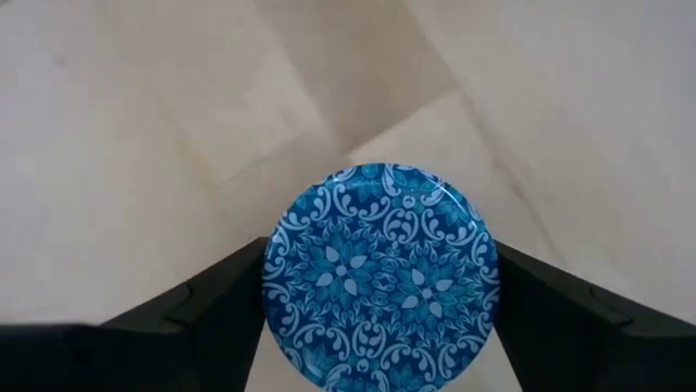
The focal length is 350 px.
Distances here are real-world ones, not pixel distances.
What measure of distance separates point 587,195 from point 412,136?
0.065m

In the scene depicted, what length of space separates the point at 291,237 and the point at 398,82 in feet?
0.231

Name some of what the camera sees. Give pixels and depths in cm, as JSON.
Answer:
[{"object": "blue patterned puck", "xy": [381, 277], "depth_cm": 8.6}]

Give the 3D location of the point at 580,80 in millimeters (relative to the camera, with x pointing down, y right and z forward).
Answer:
(-40, 82, 123)

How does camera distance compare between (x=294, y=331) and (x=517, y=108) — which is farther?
(x=517, y=108)

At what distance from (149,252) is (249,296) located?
6.5 cm

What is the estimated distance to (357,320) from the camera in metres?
0.086

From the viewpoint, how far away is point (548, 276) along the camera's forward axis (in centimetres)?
7.8

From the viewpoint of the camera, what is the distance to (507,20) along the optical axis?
124mm

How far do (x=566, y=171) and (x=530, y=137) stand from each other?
17 mm

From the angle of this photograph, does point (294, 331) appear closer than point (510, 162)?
Yes

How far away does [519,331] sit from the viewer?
0.274 feet

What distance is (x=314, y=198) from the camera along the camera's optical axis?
86 mm

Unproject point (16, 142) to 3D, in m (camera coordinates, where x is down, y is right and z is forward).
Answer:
(-0.019, -0.121, 0.128)

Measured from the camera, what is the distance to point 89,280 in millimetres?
127

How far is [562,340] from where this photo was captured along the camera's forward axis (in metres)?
0.069

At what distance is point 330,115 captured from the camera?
0.411 feet
